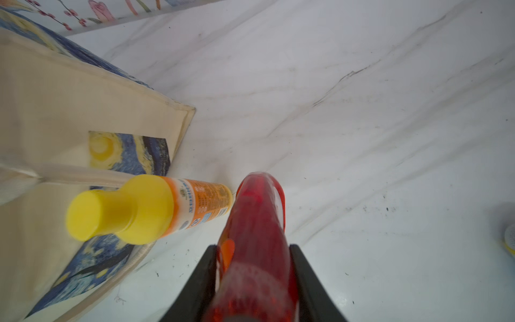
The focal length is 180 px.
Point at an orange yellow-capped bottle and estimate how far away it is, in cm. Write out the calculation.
Position in the image: (156, 206)
Edge pixels: (138, 175), (157, 238)
Apparent size = sqrt((157 - 138)**2 + (238 - 175)**2) = 66 px
Real size ~ 5.1 cm
Depth = focal length * real size / apparent size = 180 * 5.1 / 66 = 13.9 cm
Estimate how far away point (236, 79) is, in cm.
37.5
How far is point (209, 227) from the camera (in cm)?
33.4
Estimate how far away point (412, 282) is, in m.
0.263
